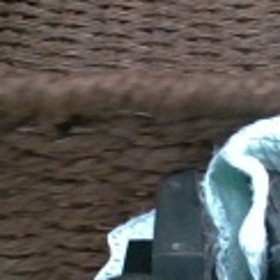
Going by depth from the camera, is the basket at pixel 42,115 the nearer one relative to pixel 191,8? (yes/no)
yes
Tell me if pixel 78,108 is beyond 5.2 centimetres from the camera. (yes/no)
yes
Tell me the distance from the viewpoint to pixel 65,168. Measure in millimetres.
About 124 millimetres.
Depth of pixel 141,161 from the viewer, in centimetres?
Roughly 10.2 centimetres.
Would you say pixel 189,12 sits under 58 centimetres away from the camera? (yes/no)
yes
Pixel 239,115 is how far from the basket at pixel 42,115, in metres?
I'd say 0.044 metres.
